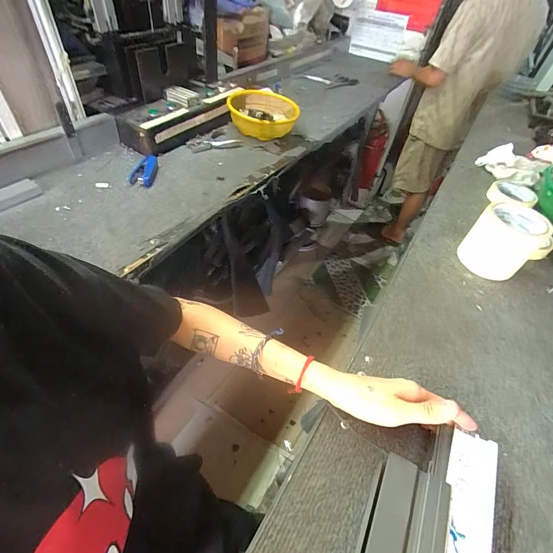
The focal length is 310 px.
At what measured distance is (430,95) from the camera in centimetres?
148.6

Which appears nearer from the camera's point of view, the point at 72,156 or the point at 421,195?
the point at 72,156

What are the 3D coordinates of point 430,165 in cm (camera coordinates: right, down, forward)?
(86.1, -61.9, 172.9)

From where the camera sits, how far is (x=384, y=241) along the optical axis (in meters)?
2.212

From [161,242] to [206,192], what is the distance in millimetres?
208

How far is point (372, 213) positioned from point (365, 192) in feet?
0.645

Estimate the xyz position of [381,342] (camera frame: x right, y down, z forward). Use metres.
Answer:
(0.139, 0.088, 0.411)

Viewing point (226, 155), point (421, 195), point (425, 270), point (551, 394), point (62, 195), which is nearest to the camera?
point (551, 394)

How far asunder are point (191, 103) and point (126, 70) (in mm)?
168

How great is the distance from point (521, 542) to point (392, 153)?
7.964ft

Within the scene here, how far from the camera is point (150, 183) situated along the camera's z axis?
2.466 feet

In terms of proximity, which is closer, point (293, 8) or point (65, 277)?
point (65, 277)

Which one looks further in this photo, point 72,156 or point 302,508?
point 72,156

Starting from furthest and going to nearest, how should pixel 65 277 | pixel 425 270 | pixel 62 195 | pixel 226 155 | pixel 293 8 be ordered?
pixel 293 8 > pixel 226 155 > pixel 62 195 > pixel 425 270 > pixel 65 277

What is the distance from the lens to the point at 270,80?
1224 millimetres

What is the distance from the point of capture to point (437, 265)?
1.733 ft

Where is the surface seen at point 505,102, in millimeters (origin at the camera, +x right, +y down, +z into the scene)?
(844, -641, 1139)

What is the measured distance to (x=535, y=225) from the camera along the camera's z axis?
49.8cm

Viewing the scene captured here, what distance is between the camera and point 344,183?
2.131 m

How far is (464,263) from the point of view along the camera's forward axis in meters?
0.528

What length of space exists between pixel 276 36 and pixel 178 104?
26.91 inches

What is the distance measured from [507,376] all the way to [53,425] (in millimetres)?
485

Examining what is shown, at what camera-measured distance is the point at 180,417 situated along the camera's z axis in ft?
4.240
